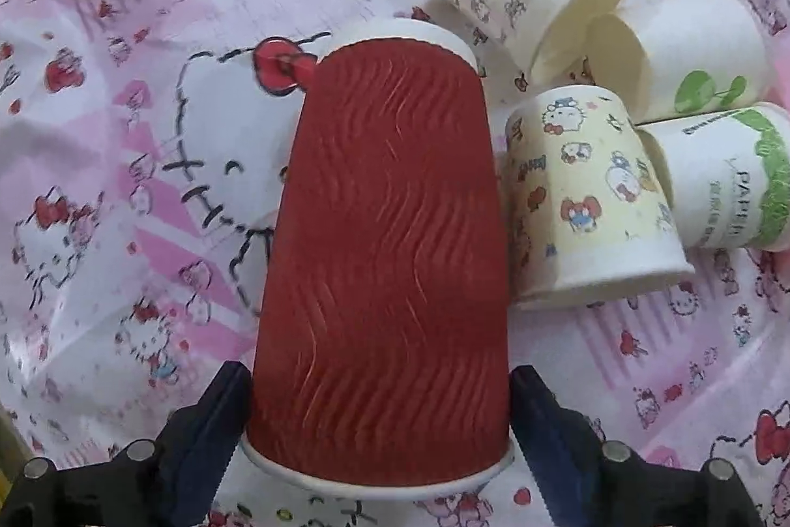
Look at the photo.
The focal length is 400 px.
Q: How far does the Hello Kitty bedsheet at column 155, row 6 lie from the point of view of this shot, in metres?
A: Looks like 0.171 m.
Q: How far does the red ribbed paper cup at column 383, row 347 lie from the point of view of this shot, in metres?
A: Looks like 0.085 m.
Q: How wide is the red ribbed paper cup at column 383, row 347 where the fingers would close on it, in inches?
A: About 2.4 in.
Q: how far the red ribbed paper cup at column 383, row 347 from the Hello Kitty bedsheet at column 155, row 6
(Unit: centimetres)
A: Roughly 22.8 cm.
